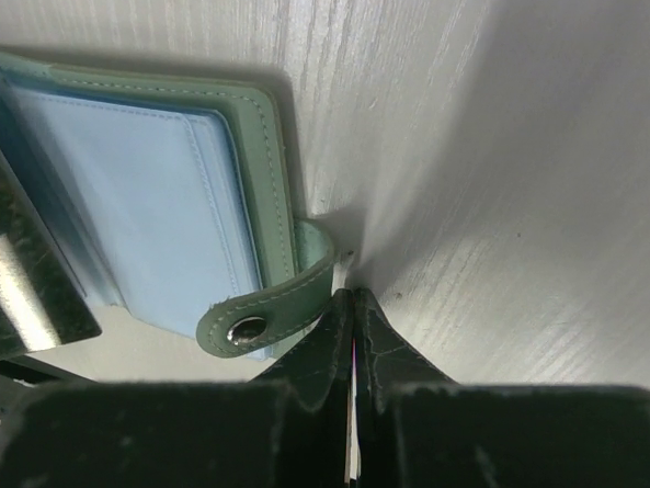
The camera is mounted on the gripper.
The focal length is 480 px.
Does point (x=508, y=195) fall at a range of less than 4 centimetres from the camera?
No
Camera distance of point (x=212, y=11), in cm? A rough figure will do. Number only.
10
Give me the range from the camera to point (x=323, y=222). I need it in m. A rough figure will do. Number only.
0.13
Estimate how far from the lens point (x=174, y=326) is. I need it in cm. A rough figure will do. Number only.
18
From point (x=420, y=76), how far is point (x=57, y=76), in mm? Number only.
90
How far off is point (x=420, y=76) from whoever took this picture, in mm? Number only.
98
